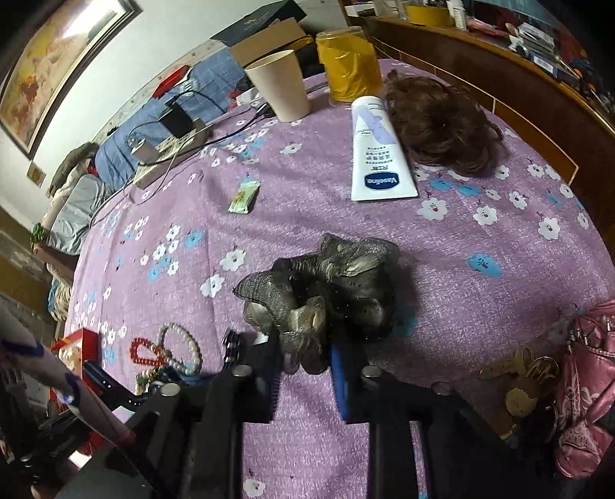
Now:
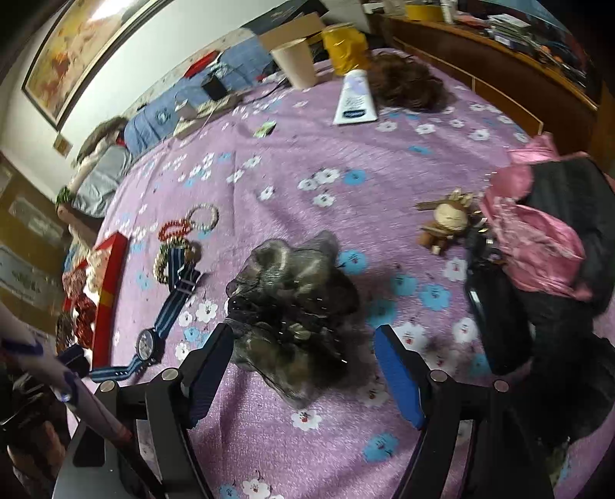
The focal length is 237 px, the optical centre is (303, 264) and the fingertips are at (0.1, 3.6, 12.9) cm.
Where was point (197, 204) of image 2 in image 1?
[168, 321]
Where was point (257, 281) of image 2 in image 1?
out of view
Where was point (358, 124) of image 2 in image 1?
[389, 201]
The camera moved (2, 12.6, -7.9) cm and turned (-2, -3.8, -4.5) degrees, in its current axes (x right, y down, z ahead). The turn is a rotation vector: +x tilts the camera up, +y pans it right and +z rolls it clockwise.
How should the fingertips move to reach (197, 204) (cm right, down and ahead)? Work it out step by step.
Same point in image 1: (168, 321)
Lens distortion: too large to triangulate
Estimated depth ≈ 30.4 cm
Right of the camera ≈ -15.1 cm
Down from the camera ≈ -8.6 cm
Offset = (right, down, depth) − fingertips = (-15.1, -8.6, 30.4) − (0.1, 3.6, 12.9) = (-15.2, -12.2, 17.5) cm
Is that point where the fingertips would close? no
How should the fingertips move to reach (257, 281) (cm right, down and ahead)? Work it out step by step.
Same point in image 1: out of view, so can't triangulate
Estimated depth ≈ 13.6 cm
Right of the camera = (x − centre x) × depth ÷ focal length = (257 − 303) × 13.6 ÷ 237 = -2.6 cm
Down from the camera = (y − centre y) × depth ÷ focal length = (281 − 264) × 13.6 ÷ 237 = 1.0 cm
Offset = (right, down, depth) − fingertips = (-2.6, 1.0, 13.6) − (0.1, 3.6, 12.9) = (-2.7, -2.6, 0.7) cm
Is that point where the fingertips would close? no
